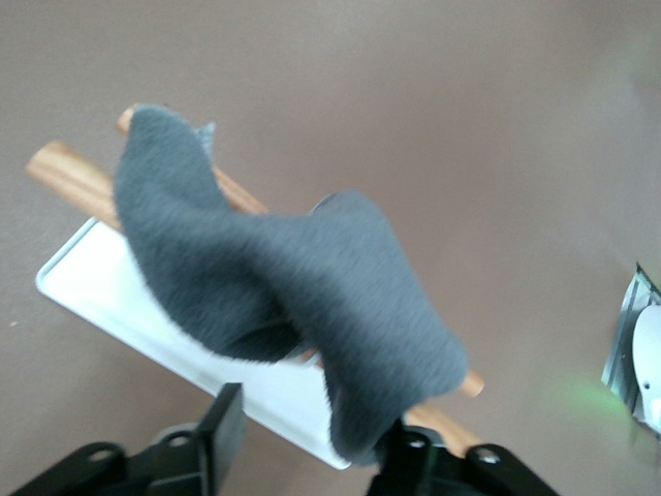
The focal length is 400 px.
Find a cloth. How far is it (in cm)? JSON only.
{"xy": [270, 286], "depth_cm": 12.2}
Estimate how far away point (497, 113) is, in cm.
45.5
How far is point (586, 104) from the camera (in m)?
0.557
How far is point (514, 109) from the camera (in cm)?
47.2
